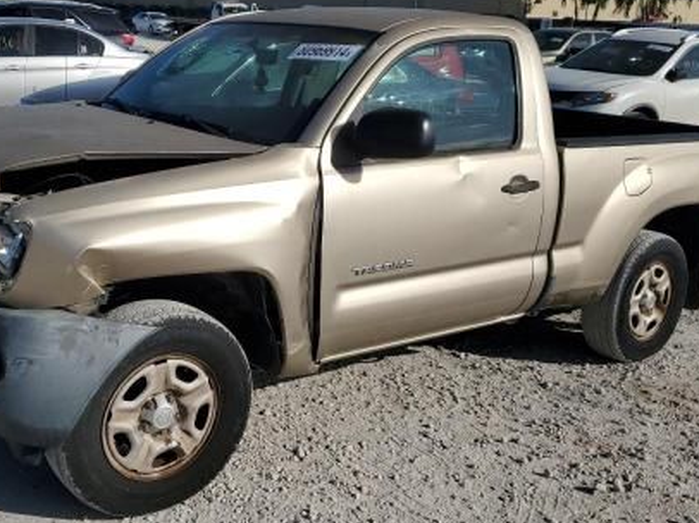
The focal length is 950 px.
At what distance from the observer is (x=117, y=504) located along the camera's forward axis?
3.30 metres

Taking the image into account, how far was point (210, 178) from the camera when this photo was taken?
3.44 m

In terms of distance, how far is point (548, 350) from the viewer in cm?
553

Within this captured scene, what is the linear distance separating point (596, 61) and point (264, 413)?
9.88 metres

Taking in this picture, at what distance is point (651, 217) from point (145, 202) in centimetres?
298

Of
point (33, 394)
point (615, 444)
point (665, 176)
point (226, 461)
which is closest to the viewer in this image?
point (33, 394)

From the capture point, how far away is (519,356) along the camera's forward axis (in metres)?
5.37

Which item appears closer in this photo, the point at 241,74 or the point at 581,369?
the point at 241,74

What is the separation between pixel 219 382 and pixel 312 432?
82cm

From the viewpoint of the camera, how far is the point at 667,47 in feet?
40.9

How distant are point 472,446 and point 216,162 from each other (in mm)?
1702

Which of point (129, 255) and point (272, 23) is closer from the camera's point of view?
point (129, 255)

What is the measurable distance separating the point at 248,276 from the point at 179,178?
0.47 metres

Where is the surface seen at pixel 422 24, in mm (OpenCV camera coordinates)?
(322, -1045, 4250)

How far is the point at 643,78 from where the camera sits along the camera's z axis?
39.1 ft

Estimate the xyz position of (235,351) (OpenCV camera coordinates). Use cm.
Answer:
(-42, 33, 348)

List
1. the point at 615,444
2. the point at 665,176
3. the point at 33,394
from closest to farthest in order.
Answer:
1. the point at 33,394
2. the point at 615,444
3. the point at 665,176

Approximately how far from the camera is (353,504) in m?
3.61

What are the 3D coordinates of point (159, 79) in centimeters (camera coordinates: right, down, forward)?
(-95, -91, 474)

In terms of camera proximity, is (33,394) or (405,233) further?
(405,233)

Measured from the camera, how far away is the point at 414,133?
366cm

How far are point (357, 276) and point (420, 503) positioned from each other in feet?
3.04

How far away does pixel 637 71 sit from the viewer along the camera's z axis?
12.2 m
